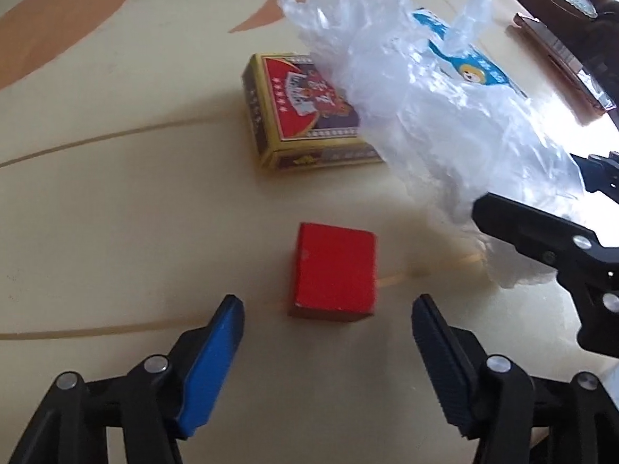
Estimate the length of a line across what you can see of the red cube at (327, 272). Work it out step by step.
Physical size ≈ 2.9 cm
Edge pixels: (293, 269), (376, 278)
Apparent size = sqrt((376 - 293)^2 + (278 - 269)^2) = 83 px
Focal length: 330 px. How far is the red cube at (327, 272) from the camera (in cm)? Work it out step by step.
Distance from the camera = focal length * physical size / apparent size = 330 * 2.9 / 83 = 11.5 cm
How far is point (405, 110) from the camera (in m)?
0.114
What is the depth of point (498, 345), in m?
0.141
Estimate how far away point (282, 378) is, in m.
0.118
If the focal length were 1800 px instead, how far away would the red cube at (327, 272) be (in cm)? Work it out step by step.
Distance from the camera = focal length * physical size / apparent size = 1800 * 2.9 / 83 = 62.9 cm
